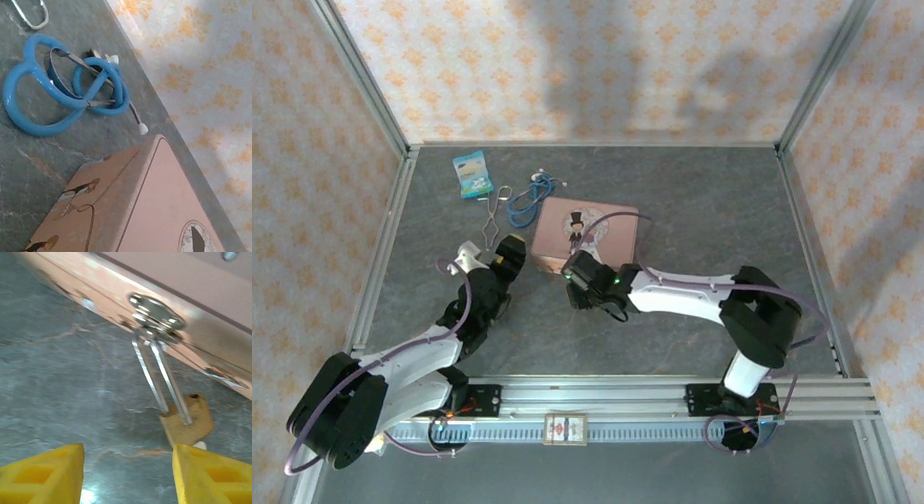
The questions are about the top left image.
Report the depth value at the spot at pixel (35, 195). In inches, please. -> Approx. 9.8 in
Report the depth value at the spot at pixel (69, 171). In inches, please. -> Approx. 11.6 in
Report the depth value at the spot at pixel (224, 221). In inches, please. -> Approx. 26.7 in
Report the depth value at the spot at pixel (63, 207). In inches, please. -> Approx. 9.7 in
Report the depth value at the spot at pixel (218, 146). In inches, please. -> Approx. 25.3 in
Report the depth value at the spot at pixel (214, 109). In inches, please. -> Approx. 23.6 in
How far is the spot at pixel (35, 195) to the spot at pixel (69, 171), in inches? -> Approx. 1.9 in
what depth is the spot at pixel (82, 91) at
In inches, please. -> Approx. 13.6 in
